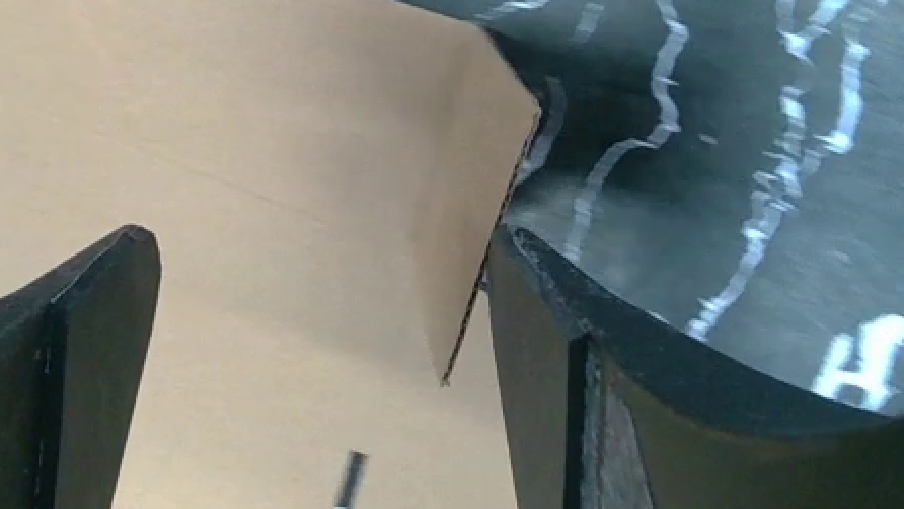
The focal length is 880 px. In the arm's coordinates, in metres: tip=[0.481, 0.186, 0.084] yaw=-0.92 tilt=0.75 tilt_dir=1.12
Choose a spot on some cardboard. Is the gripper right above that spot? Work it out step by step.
Cardboard: pixel (59, 76)
Where the gripper would land: (433, 158)
Error right in the picture ≈ -0.108 m
Error up in the picture ≈ 0.014 m
Picture right, in the arm's axes = (cos(yaw), sin(yaw)) = (cos(-0.92), sin(-0.92)) = (0.606, -0.796)
Picture up, in the arm's axes = (-sin(yaw), cos(yaw)) = (0.796, 0.606)
Move = error right * picture right + error up * picture up = -0.108 * (0.606, -0.796) + 0.014 * (0.796, 0.606) = (-0.054, 0.094) m
Target = tip + move = (0.481, 0.186) + (-0.054, 0.094) = (0.427, 0.280) m
Length of the move = sqrt((-0.054)^2 + 0.094^2) = 0.108 m
Lined up (within 0.02 m)? 0.108 >= 0.02, so no
